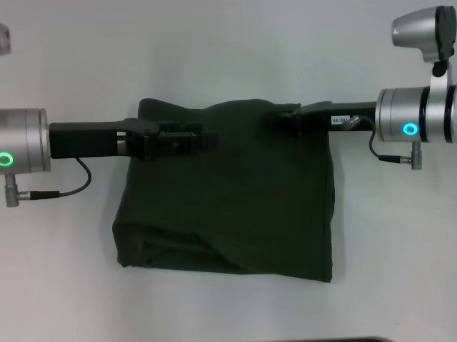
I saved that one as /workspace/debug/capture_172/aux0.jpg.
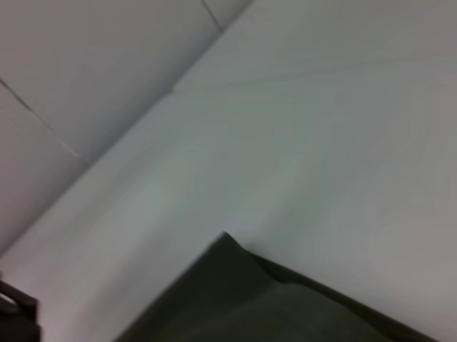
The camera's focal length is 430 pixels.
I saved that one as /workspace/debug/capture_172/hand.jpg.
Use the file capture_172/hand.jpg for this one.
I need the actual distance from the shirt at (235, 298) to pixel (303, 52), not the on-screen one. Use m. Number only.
0.373
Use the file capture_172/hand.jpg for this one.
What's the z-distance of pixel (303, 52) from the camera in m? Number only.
0.563
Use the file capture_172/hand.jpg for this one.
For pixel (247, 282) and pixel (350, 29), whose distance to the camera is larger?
pixel (350, 29)
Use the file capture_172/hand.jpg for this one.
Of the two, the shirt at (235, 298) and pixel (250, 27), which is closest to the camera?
shirt at (235, 298)
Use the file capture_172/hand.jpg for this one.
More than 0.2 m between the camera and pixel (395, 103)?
yes
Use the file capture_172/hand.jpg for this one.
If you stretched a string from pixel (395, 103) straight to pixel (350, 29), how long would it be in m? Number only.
0.194
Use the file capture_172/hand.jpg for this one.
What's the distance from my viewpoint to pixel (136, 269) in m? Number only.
0.418
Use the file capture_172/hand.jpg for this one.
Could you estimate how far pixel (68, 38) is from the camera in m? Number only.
0.757
